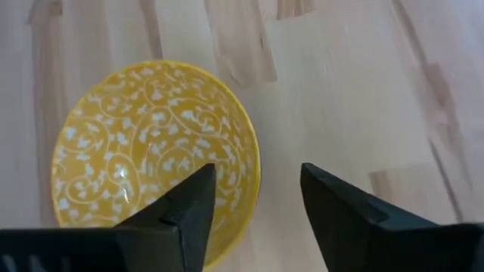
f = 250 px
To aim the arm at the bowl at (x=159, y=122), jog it 7.0 cm left and 0.3 cm up.
